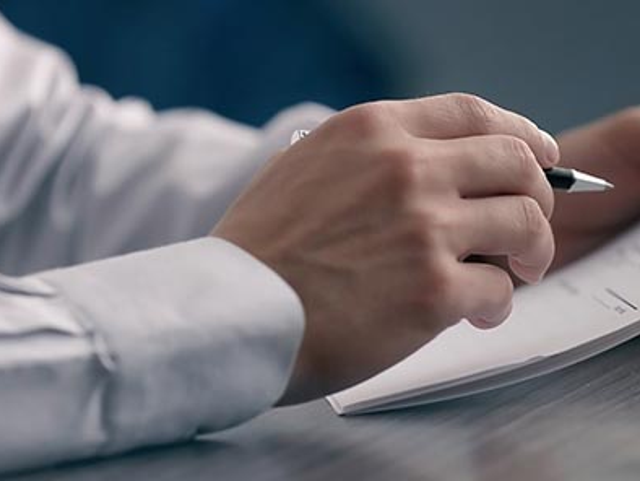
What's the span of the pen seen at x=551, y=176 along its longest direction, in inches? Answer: 5in
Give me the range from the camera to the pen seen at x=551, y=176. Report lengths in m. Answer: 1.04m
